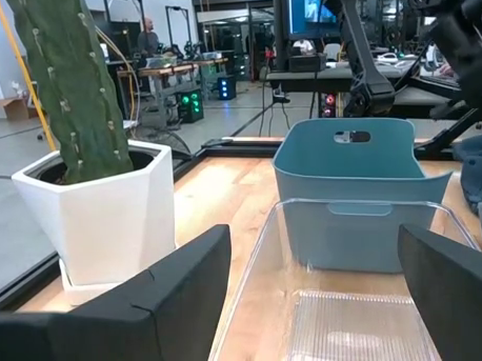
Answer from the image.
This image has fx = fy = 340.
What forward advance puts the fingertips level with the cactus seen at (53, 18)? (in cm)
21.1

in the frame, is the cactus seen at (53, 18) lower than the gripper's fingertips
no

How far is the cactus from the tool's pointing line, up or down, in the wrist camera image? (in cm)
up: 8.2

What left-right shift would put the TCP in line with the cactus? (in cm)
left: 19.9

